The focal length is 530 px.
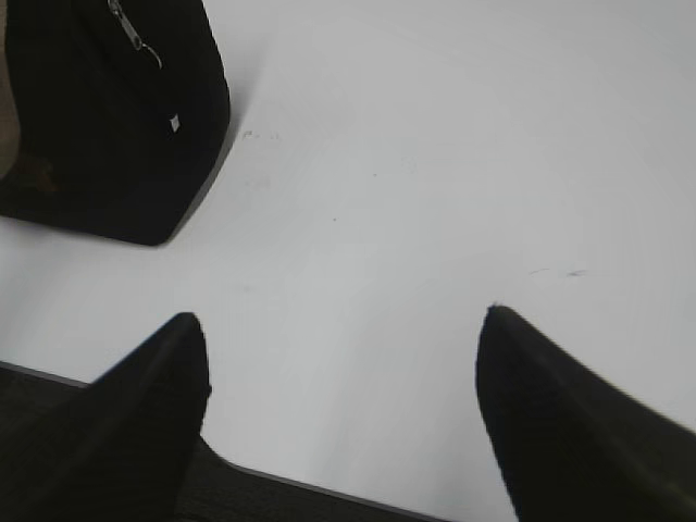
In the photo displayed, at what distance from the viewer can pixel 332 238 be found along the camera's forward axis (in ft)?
1.26

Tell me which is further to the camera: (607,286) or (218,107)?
(218,107)

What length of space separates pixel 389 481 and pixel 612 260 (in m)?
0.21

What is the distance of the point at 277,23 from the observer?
0.54m

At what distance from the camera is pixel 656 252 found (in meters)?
0.37

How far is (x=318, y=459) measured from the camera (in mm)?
300

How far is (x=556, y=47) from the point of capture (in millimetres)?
507

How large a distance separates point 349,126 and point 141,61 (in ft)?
0.57

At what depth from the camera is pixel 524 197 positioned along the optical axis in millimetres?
404

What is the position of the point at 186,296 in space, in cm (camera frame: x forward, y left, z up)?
(36.1, 11.0, -3.7)

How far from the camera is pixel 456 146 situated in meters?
0.44

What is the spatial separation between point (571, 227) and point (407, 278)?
128mm

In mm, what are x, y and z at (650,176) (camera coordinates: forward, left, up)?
(413, -231, 50)

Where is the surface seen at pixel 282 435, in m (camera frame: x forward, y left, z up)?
(0.307, 0.039, -0.111)

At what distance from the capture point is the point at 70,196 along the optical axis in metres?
0.35

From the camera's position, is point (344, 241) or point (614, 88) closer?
point (344, 241)

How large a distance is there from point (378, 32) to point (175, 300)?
1.080ft

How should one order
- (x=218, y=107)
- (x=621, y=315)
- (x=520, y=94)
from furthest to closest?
1. (x=520, y=94)
2. (x=218, y=107)
3. (x=621, y=315)

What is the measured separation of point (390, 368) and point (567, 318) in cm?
12.0

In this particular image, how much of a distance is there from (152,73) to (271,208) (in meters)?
0.12

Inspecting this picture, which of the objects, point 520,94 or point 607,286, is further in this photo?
point 520,94

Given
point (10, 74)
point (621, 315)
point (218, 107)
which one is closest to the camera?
point (10, 74)

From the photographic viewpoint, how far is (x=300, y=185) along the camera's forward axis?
0.41m
